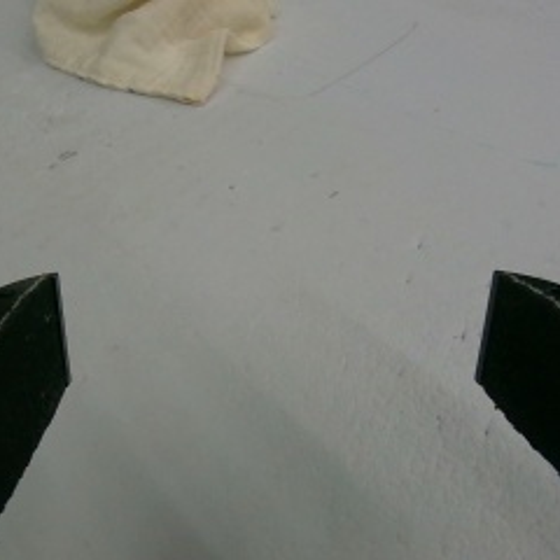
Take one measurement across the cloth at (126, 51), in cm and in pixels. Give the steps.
Physical span: about 12.0 cm
Edges: (43, 51), (243, 51)
Span in pixels = 243 - 43 = 200 px
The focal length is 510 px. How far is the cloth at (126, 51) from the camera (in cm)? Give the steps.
Depth = focal length * physical span / span in pixels = 510 * 12.0 / 200 = 30.6 cm
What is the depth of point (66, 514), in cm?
13.8
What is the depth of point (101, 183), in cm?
22.9
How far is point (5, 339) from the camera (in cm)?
7.7
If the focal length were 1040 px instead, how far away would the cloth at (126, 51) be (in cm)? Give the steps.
Depth = focal length * physical span / span in pixels = 1040 * 12.0 / 200 = 62.4 cm
